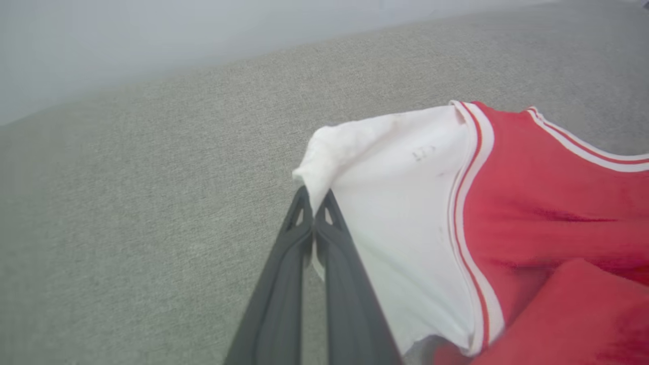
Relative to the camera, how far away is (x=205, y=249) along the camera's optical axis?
0.18 meters

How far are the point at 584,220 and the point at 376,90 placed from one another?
206mm

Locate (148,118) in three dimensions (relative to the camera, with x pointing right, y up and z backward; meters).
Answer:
(-0.175, 0.058, -0.248)

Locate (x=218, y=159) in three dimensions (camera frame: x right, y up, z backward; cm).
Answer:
(-9.1, 1.4, -21.8)

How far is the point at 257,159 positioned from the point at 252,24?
30.5 centimetres

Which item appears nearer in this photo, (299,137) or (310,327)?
(310,327)

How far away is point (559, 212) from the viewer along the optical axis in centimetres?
17.9

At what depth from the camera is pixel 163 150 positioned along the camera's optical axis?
225 mm

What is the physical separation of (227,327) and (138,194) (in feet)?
0.43

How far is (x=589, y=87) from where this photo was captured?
0.26 meters

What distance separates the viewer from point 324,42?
0.31m

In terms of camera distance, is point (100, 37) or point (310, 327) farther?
point (100, 37)

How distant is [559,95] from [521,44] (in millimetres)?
90

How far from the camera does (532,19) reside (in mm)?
337

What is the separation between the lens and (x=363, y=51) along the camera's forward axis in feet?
0.96

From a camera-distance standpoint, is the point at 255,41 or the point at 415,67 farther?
the point at 255,41

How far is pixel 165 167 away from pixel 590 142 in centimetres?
39.6

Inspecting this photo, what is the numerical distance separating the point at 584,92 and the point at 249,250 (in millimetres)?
383

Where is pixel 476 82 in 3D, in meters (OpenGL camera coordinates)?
(0.165, 0.100, -0.262)

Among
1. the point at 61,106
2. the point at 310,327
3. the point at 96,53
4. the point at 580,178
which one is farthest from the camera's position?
the point at 96,53

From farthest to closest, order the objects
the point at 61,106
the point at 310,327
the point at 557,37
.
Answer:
the point at 557,37, the point at 61,106, the point at 310,327

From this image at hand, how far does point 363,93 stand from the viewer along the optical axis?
0.26 m

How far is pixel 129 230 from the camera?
0.19 m
